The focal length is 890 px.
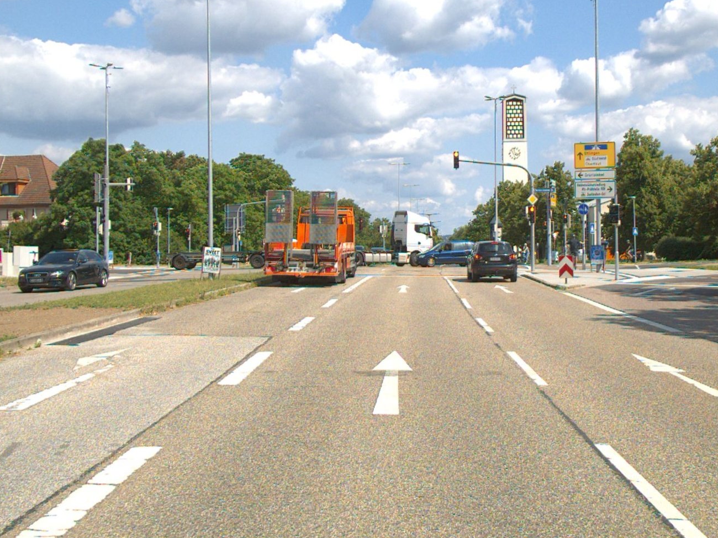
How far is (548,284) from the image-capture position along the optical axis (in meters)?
31.9

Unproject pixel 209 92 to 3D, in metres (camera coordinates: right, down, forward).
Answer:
(-5.36, -6.02, 32.34)

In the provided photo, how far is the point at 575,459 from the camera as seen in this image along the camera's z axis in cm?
644

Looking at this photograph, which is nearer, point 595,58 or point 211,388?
point 211,388

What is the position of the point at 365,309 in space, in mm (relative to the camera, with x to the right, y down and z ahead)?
(156, 904, 21092)

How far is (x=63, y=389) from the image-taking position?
9.63 meters

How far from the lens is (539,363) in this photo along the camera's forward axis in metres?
11.5

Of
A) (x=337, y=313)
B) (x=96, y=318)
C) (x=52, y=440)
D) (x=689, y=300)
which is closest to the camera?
(x=52, y=440)

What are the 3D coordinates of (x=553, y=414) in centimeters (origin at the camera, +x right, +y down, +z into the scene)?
(179, 128, 814)

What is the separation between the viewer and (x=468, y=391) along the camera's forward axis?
9.36 m

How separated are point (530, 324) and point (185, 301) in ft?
29.0

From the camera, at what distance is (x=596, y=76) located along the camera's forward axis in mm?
41690

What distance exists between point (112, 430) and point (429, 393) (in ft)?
10.9

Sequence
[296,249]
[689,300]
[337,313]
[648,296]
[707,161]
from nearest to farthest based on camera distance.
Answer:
[337,313]
[689,300]
[648,296]
[296,249]
[707,161]

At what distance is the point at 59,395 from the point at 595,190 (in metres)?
35.9

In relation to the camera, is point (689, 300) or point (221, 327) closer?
point (221, 327)

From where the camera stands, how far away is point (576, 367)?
1124cm

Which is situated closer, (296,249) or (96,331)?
(96,331)

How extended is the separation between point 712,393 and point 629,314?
10.9 metres

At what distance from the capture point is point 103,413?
27.3 feet

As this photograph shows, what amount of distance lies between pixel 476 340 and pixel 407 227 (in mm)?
49808

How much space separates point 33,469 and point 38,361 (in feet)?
19.2

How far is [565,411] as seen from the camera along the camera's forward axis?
8.44 meters
